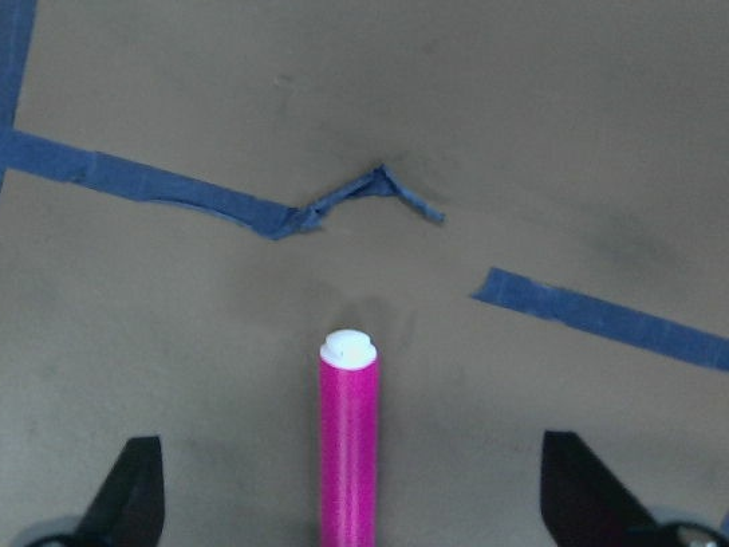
Q1. How far forward until the jaws are level with the pink plastic pen seen at (349,355) in cm? Tell me briefly.
A1. 0.7 cm.

Q2. Before grasping, in my camera's picture, do I need to go up or down to point straight at the pink plastic pen seen at (349,355)? Answer in a sentence.
A2. The answer is up.

